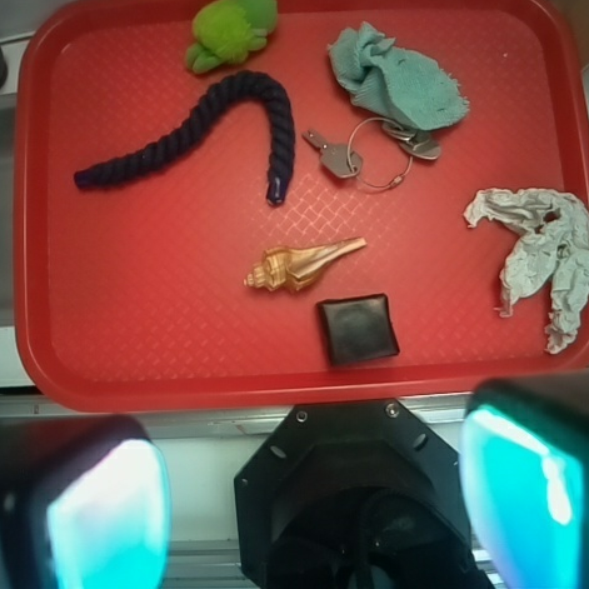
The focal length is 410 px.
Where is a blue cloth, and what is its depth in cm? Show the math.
Location: (395, 79)
Edge pixels: (329, 46), (460, 119)
Span in the image = √((460 − 329)² + (119 − 46)²) = 150 px
Physical span ≈ 11.3 cm
Distance = focal length × physical span / span in the image = 410 × 11.3 / 150 = 30.9 cm
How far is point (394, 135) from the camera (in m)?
0.310
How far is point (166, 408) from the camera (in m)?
0.289
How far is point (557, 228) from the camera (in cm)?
29.3
